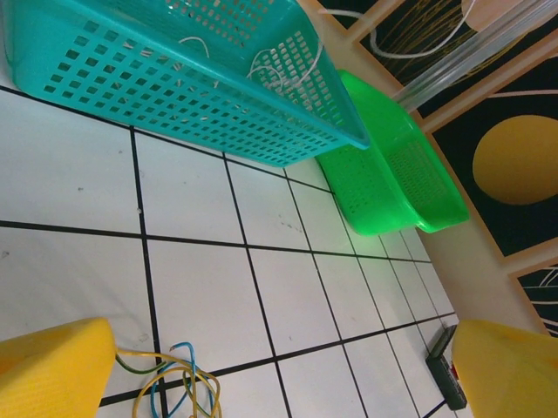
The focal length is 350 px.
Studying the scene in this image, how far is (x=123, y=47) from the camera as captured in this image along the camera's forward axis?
0.199 meters

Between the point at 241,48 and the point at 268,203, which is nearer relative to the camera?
the point at 268,203

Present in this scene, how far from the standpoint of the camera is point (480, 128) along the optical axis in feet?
2.354

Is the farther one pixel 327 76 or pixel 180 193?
pixel 327 76

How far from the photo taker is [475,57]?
72.7 cm

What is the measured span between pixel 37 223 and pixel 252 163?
0.233 metres

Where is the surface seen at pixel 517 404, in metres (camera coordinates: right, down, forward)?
(0.050, 0.040, 0.071)

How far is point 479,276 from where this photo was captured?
2.219ft

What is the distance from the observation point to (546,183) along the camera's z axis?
63.0cm

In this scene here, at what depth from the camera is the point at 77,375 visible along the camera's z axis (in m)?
0.078

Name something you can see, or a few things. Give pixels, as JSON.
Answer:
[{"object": "cables", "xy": [189, 372]}]

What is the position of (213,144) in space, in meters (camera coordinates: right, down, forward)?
(-0.062, -0.065, 0.334)

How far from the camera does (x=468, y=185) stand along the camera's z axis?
0.718 metres

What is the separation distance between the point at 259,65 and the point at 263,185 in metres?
0.204

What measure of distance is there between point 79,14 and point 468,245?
29.08 inches

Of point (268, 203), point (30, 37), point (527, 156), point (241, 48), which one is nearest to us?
point (30, 37)

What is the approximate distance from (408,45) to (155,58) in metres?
0.637

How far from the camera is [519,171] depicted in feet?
2.169
